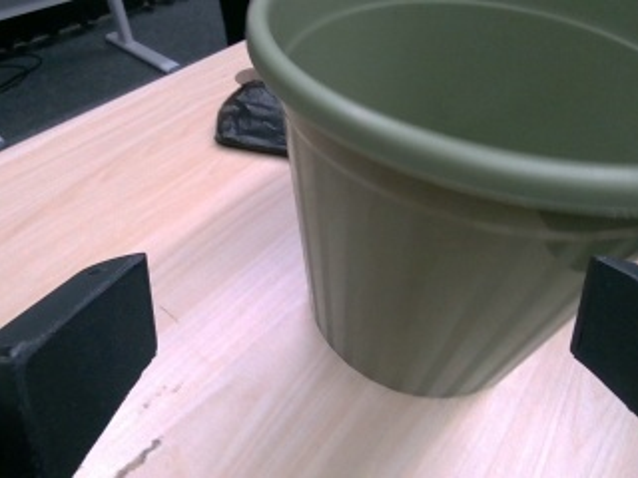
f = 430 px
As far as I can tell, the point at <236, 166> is 16 inches from the camera.
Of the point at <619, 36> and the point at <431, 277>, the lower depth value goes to the point at <431, 277>.
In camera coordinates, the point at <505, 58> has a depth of 11 inches.
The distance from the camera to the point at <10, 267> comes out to 13 inches.
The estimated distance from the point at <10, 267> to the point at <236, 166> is 8 inches.
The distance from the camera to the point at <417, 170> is 5 inches.
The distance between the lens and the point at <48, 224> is 14 inches.
